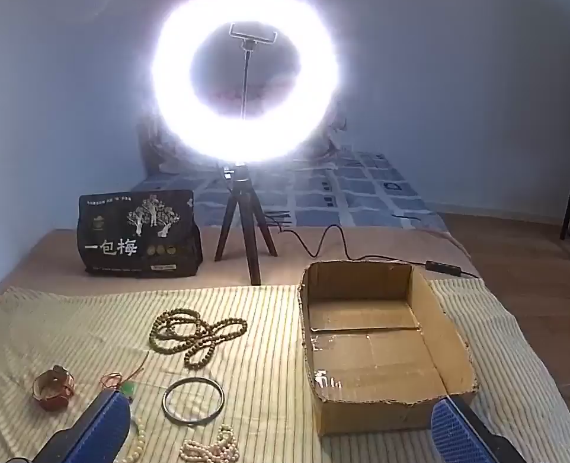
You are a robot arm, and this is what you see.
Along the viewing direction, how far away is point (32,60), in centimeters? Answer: about 67.4 centimeters
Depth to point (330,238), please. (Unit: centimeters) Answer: about 77.5 centimeters
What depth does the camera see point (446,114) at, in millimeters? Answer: about 1713 millimeters
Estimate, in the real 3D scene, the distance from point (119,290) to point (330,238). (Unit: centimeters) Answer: about 43.7 centimeters
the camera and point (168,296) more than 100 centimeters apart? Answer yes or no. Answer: no
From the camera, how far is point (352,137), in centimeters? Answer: about 181.8 centimeters
